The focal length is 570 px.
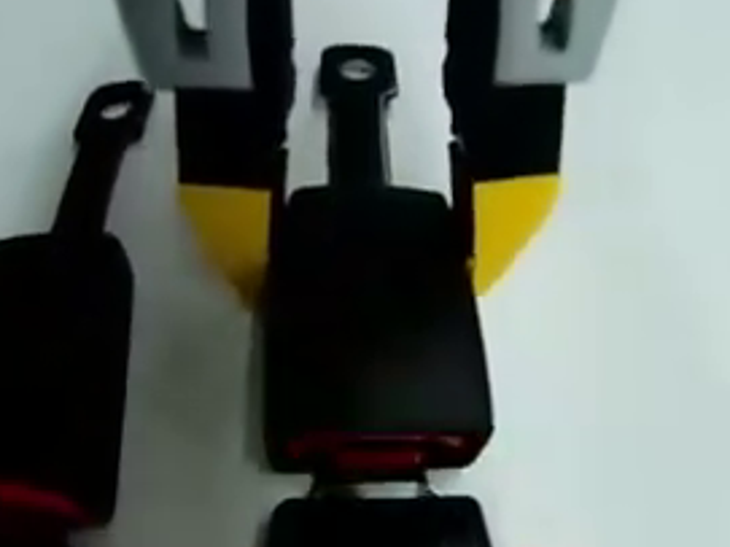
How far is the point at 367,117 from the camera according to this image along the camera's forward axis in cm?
18.2

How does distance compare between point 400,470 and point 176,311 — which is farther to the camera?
point 176,311

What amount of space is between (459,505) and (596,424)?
5.7 centimetres

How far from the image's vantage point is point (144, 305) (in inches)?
6.14

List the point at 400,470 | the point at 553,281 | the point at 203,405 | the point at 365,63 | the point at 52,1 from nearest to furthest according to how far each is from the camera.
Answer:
1. the point at 400,470
2. the point at 203,405
3. the point at 553,281
4. the point at 365,63
5. the point at 52,1

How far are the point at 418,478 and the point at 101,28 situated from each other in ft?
0.758

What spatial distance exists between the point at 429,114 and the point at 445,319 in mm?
102

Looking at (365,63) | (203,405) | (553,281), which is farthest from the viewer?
(365,63)

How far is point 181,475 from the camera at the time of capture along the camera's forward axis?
0.435 feet

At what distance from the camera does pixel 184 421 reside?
0.140 meters

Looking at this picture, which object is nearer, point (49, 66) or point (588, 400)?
point (588, 400)

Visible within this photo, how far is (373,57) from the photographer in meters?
0.205

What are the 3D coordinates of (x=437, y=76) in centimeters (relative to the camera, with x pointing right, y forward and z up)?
(2.8, 21.3, 7.7)

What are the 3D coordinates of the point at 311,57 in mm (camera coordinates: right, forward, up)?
(-21, 214, 86)

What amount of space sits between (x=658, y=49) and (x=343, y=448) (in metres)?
0.251

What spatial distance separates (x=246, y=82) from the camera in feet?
0.334

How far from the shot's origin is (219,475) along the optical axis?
13.3cm

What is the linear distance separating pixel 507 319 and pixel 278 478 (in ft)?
0.257

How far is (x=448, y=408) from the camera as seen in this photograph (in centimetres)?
11.4

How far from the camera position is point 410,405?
0.114 meters

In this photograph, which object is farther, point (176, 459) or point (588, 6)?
point (176, 459)

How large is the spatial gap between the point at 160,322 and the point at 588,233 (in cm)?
13.8

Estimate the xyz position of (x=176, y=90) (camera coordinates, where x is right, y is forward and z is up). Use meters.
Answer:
(-0.036, 0.102, 0.036)
